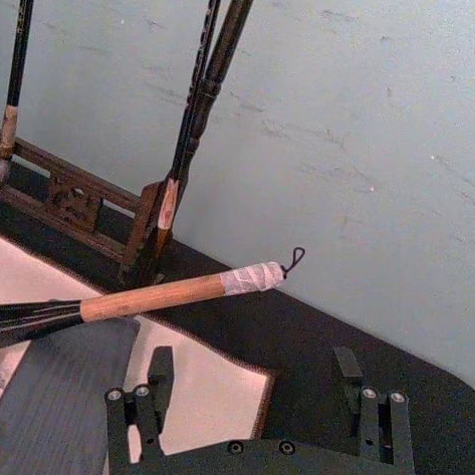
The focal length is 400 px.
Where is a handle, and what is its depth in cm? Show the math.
Pixel: (262, 276)
Edge pixels: (81, 310), (282, 273)
Span in the image = sqrt((282 - 81)^2 + (310 - 273)^2) = 204 px
True span: about 11.4 cm
Distance from the camera = focal length * true span / span in the image = 400 * 11.4 / 204 = 22.4 cm
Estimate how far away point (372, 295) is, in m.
0.45
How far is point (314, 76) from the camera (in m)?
0.39
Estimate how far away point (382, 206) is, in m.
0.41
